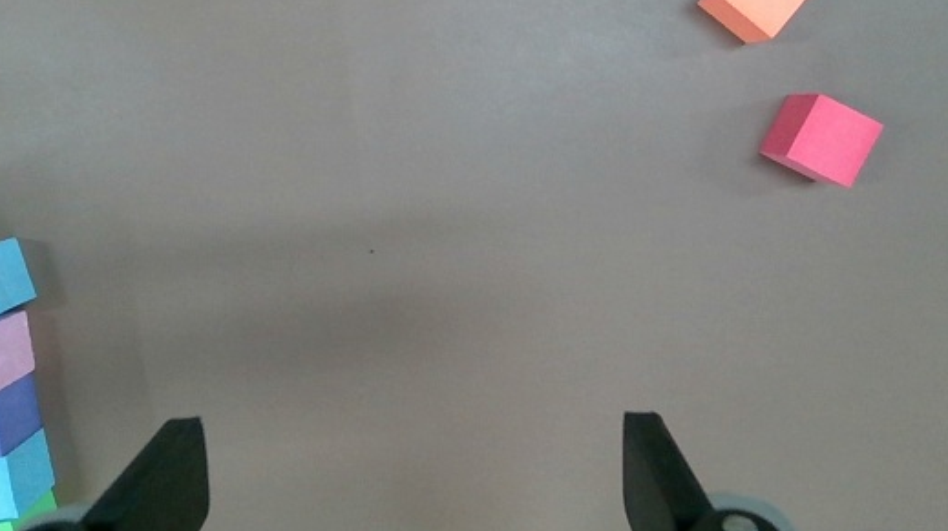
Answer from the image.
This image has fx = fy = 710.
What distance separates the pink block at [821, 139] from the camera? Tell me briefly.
In this image, the depth of the pink block at [821, 139] is roughly 59.3 centimeters.
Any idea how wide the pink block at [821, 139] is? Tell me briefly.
From the image, the width of the pink block at [821, 139] is estimated at 8.1 centimeters.
